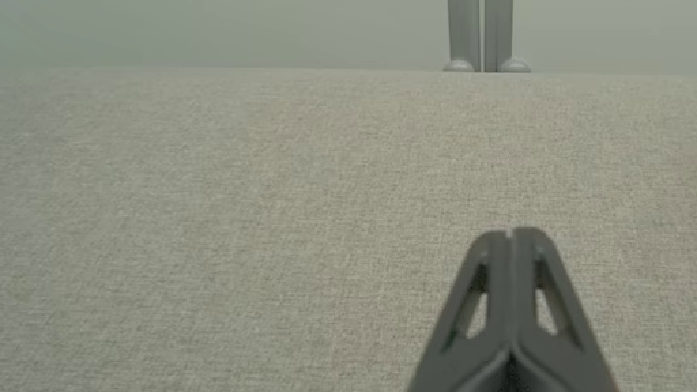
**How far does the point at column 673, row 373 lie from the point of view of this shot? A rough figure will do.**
Around 0.25 m.

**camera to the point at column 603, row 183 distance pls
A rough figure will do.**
Around 0.35 m.

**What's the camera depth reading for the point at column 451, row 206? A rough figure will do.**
Around 0.34 m.

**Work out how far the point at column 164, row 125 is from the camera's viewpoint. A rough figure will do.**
Around 0.45 m.

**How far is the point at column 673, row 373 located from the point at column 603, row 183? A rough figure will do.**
Around 0.13 m.

